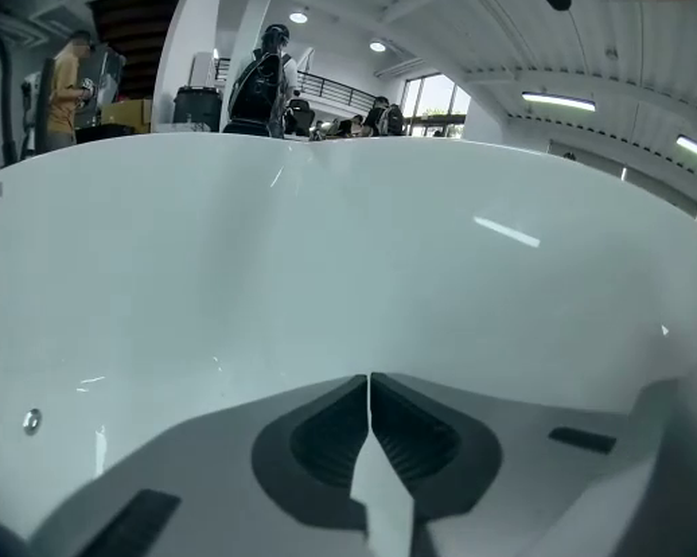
| pixel (502, 124) range from camera | 11 feet |
| depth of pixel (518, 133) | 10 feet |
| depth reading for pixel (304, 108) | 8 feet |
